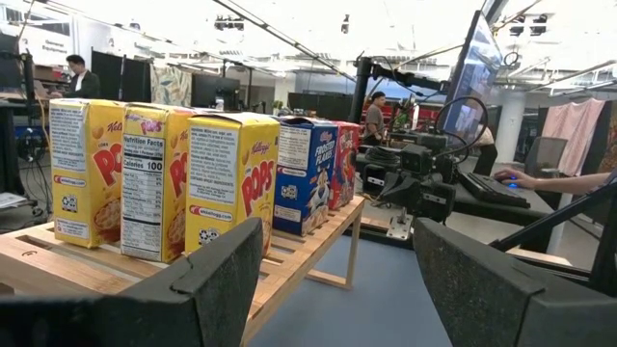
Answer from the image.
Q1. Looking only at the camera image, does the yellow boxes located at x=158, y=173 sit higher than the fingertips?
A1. yes

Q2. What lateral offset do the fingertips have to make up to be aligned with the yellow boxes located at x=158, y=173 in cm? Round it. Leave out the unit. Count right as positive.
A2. -12

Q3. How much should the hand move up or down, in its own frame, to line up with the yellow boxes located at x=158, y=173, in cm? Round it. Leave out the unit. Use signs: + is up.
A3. -2

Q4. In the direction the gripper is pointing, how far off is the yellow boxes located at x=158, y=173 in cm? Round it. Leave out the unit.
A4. 12

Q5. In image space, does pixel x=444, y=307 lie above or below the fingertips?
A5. below

